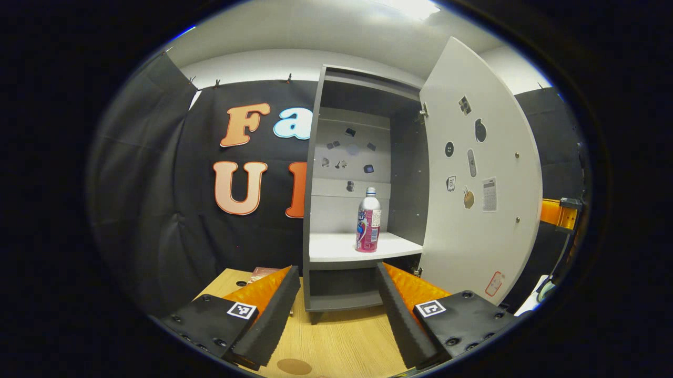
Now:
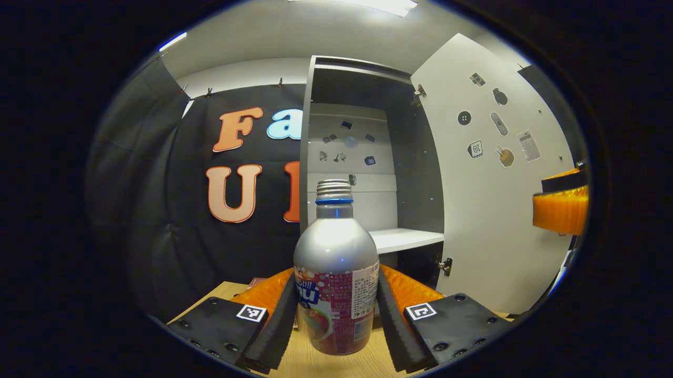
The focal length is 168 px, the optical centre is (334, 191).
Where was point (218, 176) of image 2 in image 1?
[225, 171]
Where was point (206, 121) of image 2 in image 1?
[214, 114]
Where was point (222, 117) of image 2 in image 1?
[229, 111]
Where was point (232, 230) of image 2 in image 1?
[237, 221]
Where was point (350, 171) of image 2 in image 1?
[349, 178]
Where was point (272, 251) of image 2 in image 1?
[272, 242]
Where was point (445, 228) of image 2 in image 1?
[424, 242]
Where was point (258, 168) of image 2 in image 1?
[264, 165]
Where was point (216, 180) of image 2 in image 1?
[223, 174]
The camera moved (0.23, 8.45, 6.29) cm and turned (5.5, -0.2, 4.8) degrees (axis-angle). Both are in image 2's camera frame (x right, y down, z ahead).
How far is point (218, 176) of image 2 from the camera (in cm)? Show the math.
In image 1: (225, 171)
Lens distortion: too large to triangulate
Estimated depth ≈ 68.9 cm
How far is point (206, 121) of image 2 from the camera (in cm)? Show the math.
In image 1: (214, 114)
Lens distortion: too large to triangulate
Estimated depth ≈ 71.7 cm
